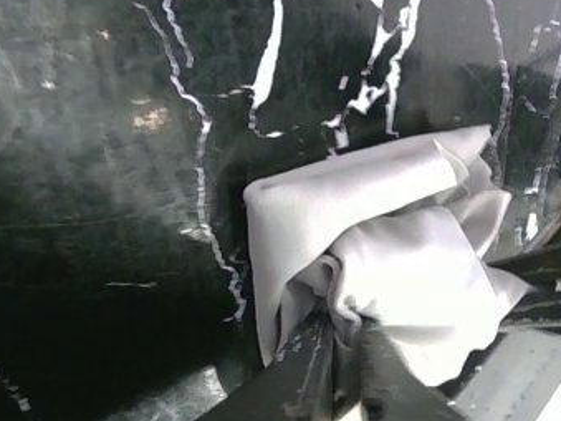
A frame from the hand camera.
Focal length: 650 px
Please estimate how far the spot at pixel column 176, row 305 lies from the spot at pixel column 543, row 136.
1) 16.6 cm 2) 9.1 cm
1
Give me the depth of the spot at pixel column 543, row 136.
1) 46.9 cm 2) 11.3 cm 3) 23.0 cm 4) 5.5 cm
3
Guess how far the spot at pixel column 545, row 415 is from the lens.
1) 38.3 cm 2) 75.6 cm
1
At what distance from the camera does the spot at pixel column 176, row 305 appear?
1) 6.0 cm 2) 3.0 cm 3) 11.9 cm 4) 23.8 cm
3
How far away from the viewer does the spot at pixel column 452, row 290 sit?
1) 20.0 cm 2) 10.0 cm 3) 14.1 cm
3
